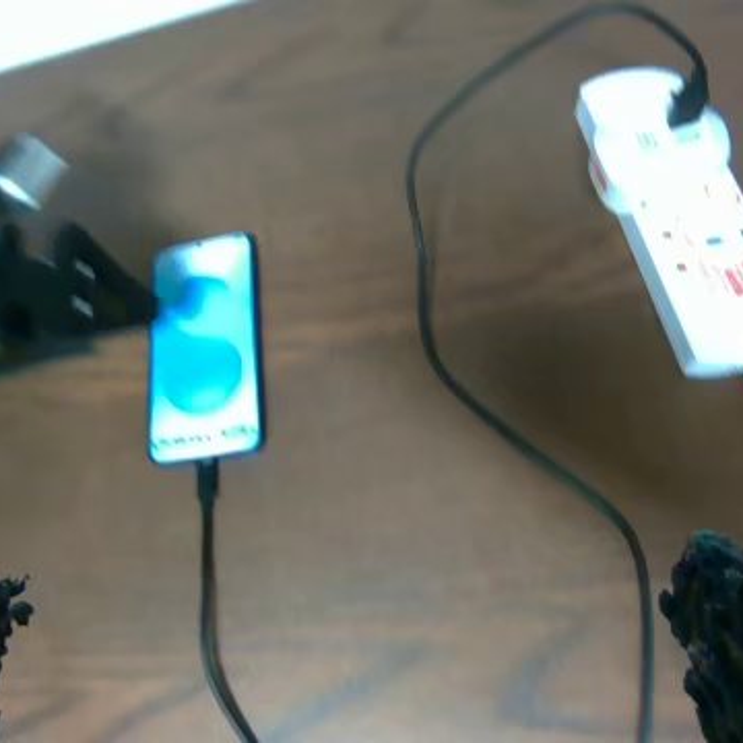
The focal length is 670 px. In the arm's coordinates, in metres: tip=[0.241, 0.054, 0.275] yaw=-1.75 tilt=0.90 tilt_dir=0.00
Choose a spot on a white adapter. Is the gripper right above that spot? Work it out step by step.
White adapter: pixel (665, 184)
Going straight down, the gripper lands at: (435, 670)
Offset right in the picture ~ 0.145 m
Offset up in the picture ~ 0.244 m
Picture right, in the arm's axes = (cos(yaw), sin(yaw)) = (cos(-1.75), sin(-1.75)) = (-0.178, -0.984)
Picture up, in the arm's axes = (-sin(yaw), cos(yaw)) = (0.984, -0.178)
Move = offset right * picture right + offset up * picture up = 0.145 * (-0.178, -0.984) + 0.244 * (0.984, -0.178) = (0.214, -0.186) m
New position = tip + move = (0.241, 0.054) + (0.214, -0.186) = (0.455, -0.132) m
Length of the move = sqrt(0.214**2 + (-0.186)**2) = 0.284 m
Lined up (within 0.02 m)? 0.284 >= 0.02, so no
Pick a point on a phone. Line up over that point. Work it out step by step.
Phone: pixel (207, 380)
Going straight down, the gripper lands at: (435, 670)
Offset right in the picture ~ -0.133 m
Offset up in the picture ~ 0.169 m
Picture right, in the arm's axes = (cos(yaw), sin(yaw)) = (cos(-1.75), sin(-1.75)) = (-0.178, -0.984)
Picture up, in the arm's axes = (-sin(yaw), cos(yaw)) = (0.984, -0.178)
Move = offset right * picture right + offset up * picture up = -0.133 * (-0.178, -0.984) + 0.169 * (0.984, -0.178) = (0.190, 0.101) m
New position = tip + move = (0.241, 0.054) + (0.190, 0.101) = (0.431, 0.155) m
Length of the move = sqrt(0.190**2 + 0.101**2) = 0.215 m
Already lined up (within 0.02 m)? 0.215 >= 0.02, so no
